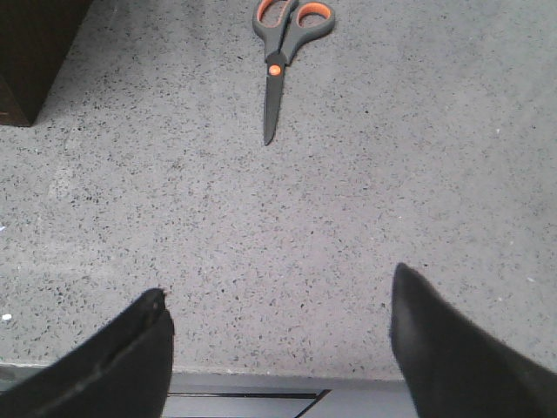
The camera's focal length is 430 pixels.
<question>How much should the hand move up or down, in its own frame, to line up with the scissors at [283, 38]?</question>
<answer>Up: 7.0 centimeters</answer>
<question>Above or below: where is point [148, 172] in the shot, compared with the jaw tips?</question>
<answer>Above</answer>
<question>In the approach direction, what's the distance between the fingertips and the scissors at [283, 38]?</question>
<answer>33.7 centimeters</answer>
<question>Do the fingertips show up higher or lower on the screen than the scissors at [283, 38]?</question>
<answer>Lower</answer>
